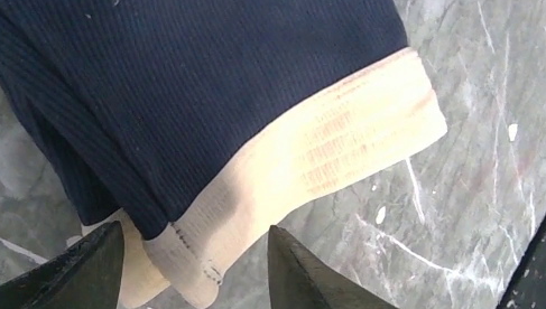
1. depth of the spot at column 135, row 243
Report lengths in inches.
5.8in
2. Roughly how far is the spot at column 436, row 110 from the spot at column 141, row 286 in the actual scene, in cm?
12.2cm
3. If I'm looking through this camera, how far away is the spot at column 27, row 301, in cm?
7.9cm
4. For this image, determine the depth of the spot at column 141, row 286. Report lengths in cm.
15.3cm
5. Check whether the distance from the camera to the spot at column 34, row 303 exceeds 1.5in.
yes
